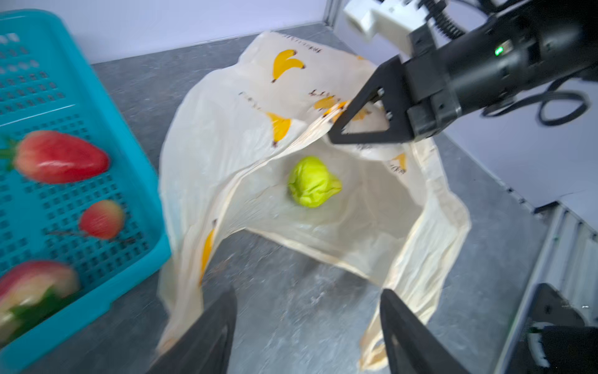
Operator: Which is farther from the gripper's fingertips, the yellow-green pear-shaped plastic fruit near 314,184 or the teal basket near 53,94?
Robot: The teal basket
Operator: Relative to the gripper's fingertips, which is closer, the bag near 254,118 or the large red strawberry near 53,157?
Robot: The bag
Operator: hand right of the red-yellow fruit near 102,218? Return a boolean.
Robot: True
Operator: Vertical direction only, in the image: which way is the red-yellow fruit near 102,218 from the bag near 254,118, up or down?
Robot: Down
